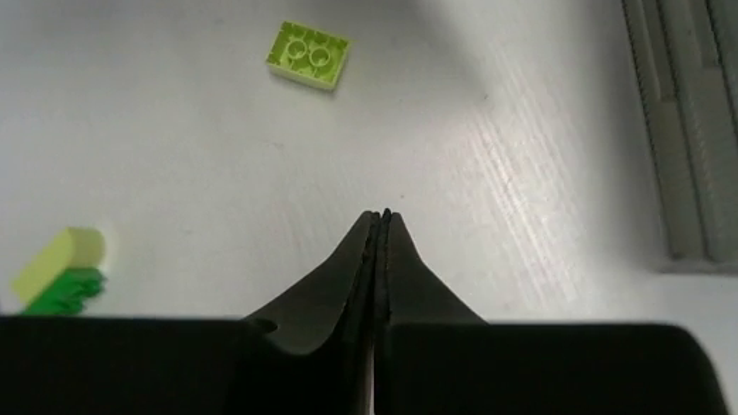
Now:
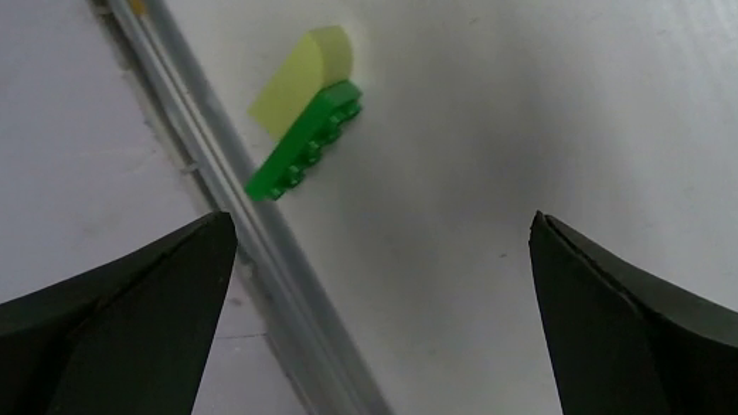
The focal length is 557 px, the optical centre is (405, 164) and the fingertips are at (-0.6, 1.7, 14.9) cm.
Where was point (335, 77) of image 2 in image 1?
[82, 263]
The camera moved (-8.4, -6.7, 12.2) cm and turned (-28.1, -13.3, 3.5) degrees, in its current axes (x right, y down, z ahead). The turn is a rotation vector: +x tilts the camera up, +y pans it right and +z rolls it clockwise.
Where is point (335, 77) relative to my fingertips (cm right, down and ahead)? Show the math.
Match in image 1: (82, 263)
Lens distortion: small
With the camera's turn undone = (82, 263) rotated by (28.1, 13.3, -3.5) degrees = (230, 1)
Disparity in x = 230 - 335 = -105 px
Pixels from centre = 230 - 405 = -175 px
Depth = (focal length × move right - pixels from centre × move ahead) / disparity = (557 × (-8.4) - (-175) × 12.2) / (-105) = (-4678.8 - (-2135)) / (-105) = -2543.8 / (-105) = 24.2 cm
Right of the camera = (x - centre x) × depth / focal length = (335 - 405) × 24.2 / 557 = -3.0 cm
Down from the camera = (y - centre y) × depth / focal length = (77 - 164) × 24.2 / 557 = -3.8 cm
Offset = (right, down, depth) - fingertips = (-3.0, -3.8, 24.2) - (-0.6, 1.7, 14.9) = (-2.4, -5.5, 9.3) cm
Would closing now pinch that exact spot? no
